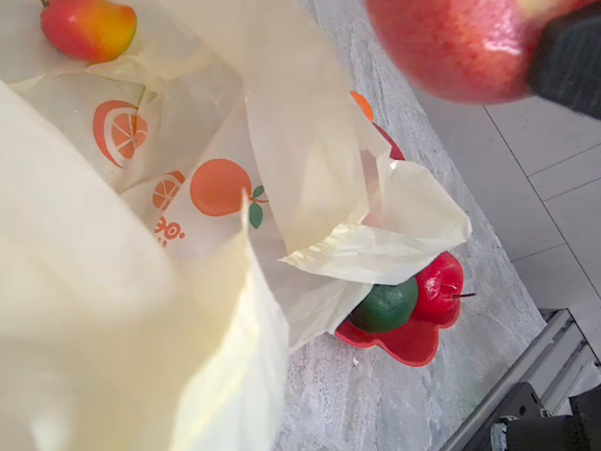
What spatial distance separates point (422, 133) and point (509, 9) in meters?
0.645

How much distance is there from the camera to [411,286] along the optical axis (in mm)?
442

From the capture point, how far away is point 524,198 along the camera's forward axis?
32.59 inches

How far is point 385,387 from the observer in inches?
19.38

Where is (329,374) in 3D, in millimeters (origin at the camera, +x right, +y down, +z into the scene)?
(19, 122, 445)

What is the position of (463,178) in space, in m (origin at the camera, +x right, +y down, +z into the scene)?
(0.239, -0.072, 0.861)

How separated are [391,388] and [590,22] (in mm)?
421

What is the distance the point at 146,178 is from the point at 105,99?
0.071m

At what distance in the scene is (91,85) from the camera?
1.140 feet

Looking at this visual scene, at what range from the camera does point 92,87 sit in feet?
1.141

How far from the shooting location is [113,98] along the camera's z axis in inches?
13.99

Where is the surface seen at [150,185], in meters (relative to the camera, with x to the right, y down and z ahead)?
(-0.113, -0.028, 0.342)

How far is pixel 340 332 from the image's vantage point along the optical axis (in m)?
0.422

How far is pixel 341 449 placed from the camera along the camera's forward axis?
0.423m

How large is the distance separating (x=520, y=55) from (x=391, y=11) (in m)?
0.029

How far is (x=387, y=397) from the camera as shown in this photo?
490 mm

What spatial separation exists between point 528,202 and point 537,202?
0.036ft
